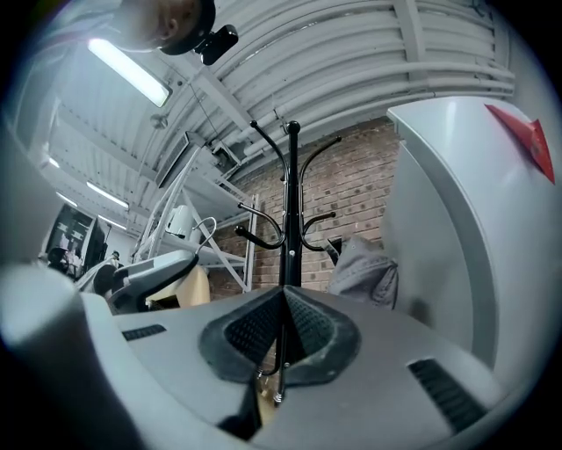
pixel of the rack: (290, 229)
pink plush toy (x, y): Not found.
